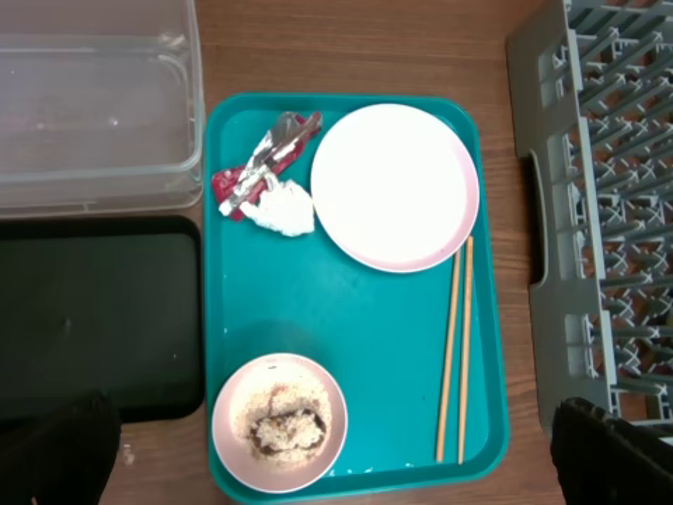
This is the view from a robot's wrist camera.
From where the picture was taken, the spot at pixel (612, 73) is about 0.547 meters away.
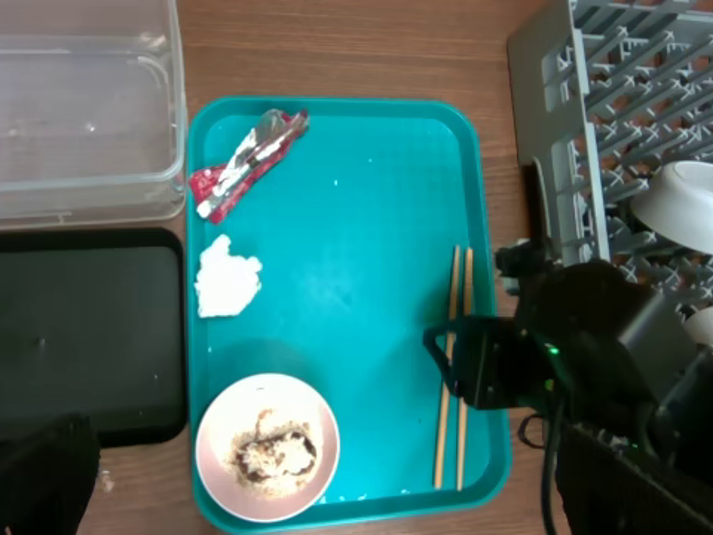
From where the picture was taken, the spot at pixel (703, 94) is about 0.562 meters away.
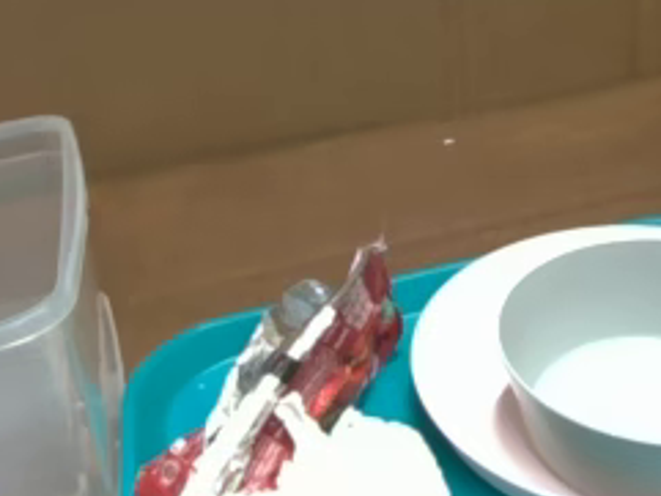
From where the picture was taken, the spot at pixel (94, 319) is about 0.356 meters away.
